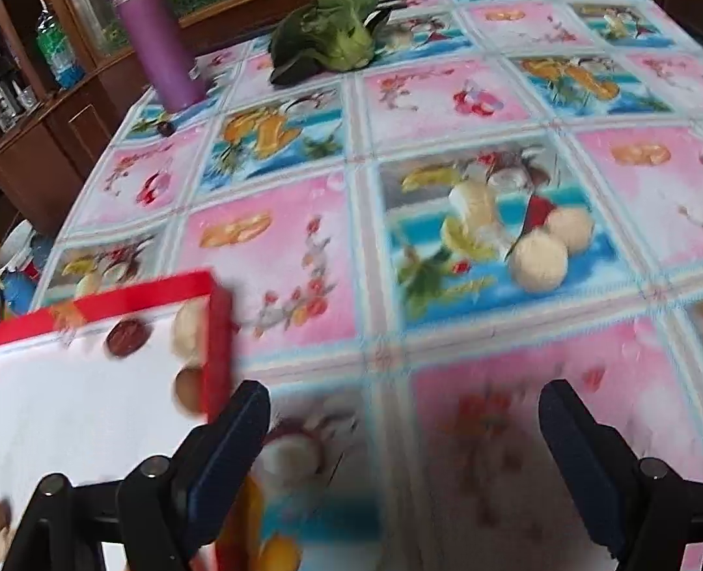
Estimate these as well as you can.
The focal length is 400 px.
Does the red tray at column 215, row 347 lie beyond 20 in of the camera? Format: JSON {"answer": false}
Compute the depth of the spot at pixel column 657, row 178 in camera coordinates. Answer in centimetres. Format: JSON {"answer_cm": 20.1}
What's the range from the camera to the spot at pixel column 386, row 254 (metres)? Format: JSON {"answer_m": 0.217}
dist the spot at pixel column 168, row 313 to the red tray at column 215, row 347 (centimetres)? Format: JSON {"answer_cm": 5.6}
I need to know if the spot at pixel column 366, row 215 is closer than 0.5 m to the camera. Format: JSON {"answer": true}
